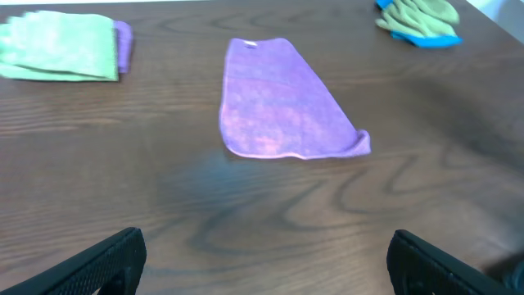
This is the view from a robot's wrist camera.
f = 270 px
(1) Is the lilac cloth at pixel <284, 120> on the left or right of the gripper as seen in the photo?
Solution: Right
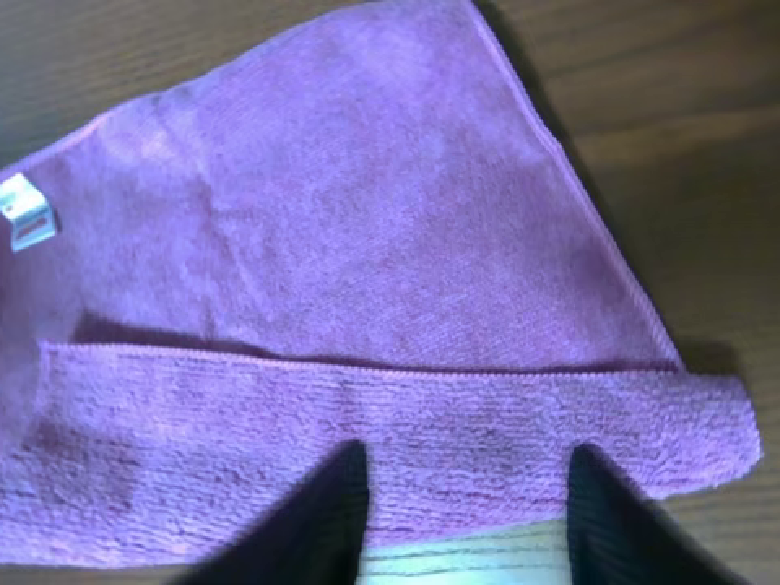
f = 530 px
(2) Is the white label on the left or right of the gripper as seen in the photo?
Solution: Left
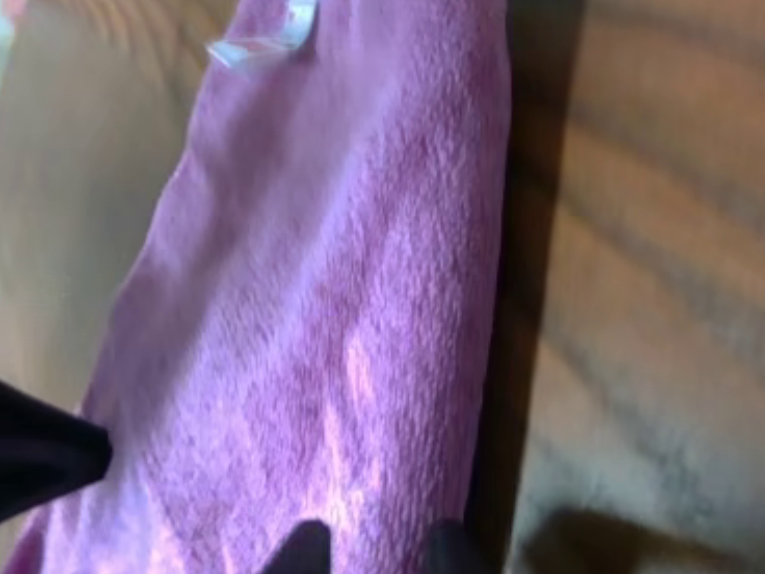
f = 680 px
(3) Is the lilac cloth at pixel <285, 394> on the left or right of the gripper as seen in the photo?
Solution: Left
